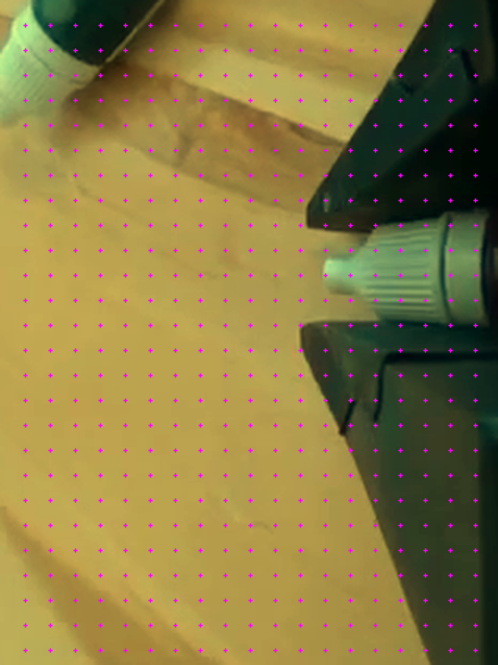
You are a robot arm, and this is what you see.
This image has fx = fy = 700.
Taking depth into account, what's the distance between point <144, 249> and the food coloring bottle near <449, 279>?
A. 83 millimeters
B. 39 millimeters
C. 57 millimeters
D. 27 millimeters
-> C.
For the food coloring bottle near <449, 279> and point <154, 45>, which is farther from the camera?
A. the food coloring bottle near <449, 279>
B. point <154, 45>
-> B.
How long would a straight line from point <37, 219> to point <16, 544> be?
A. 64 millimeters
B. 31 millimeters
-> A.
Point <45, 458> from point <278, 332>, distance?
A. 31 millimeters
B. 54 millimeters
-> B.
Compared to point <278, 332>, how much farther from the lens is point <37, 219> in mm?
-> 25 millimeters.
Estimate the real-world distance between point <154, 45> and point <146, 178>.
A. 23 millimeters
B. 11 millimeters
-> A.
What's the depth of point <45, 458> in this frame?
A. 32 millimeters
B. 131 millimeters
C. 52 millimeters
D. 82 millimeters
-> B.
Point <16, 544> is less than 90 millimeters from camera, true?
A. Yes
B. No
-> B.
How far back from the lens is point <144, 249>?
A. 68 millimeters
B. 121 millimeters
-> B.
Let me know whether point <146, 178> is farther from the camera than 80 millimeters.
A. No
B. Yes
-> B.
